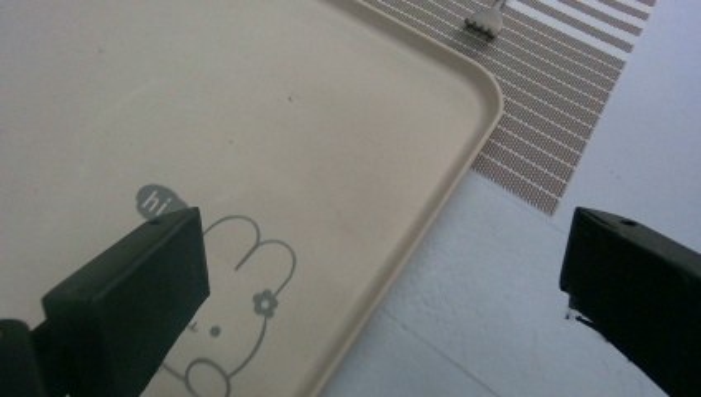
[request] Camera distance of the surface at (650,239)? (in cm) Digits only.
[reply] 7.5
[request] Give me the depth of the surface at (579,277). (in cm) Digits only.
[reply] 8.8
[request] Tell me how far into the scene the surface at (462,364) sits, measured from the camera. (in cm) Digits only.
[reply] 16.0
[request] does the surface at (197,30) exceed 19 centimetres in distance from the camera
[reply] yes
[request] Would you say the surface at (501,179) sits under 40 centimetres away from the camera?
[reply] yes
